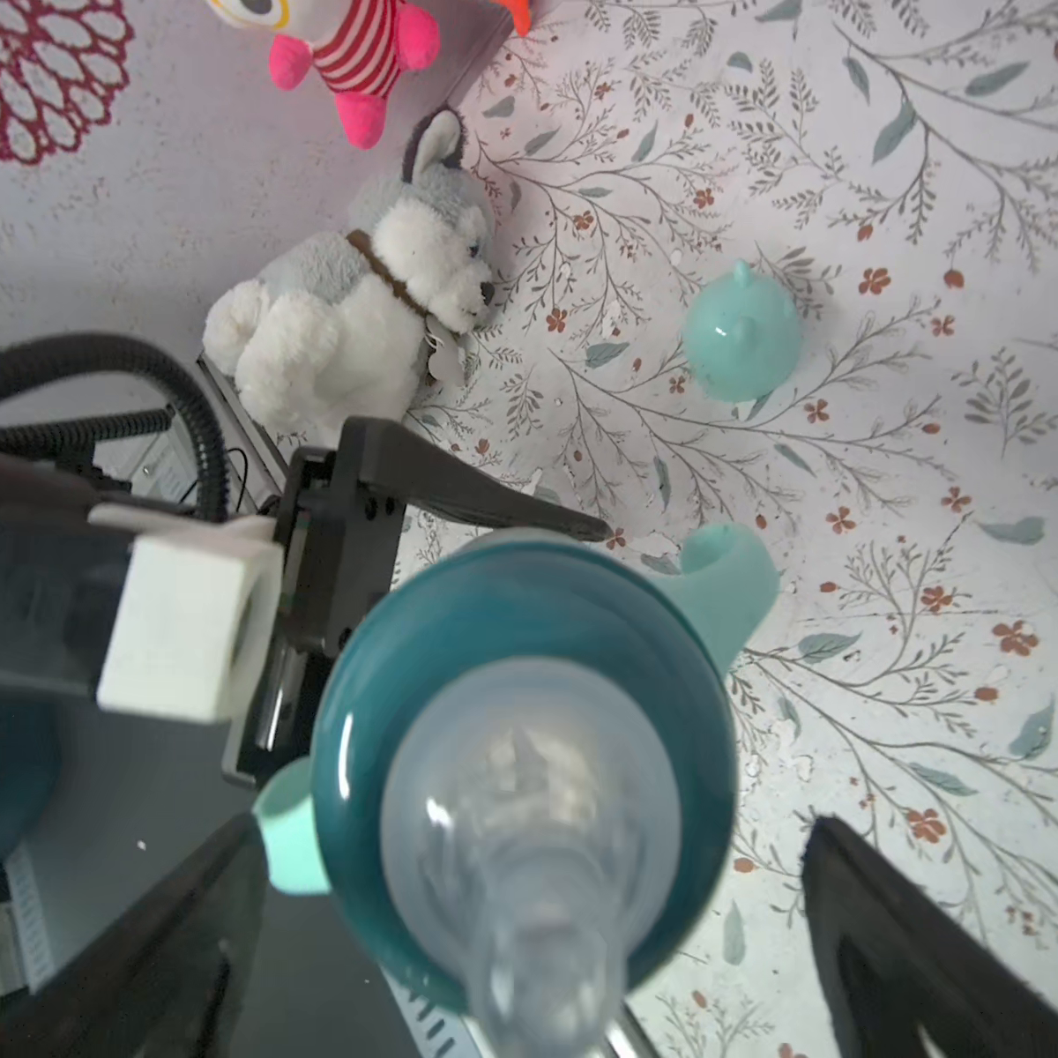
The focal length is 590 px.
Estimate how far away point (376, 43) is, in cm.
46.3
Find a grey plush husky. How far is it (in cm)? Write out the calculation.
Pixel: (316, 332)
Edge pixels: (251, 415), (489, 208)
Apparent size = √((489 - 251)² + (415 - 208)²) = 315 px
Physical size ≈ 21.8 cm
Depth = focal length × physical size / apparent size = 590 × 21.8 / 315 = 40.8 cm
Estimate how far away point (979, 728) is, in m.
0.289
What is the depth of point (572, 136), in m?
0.473
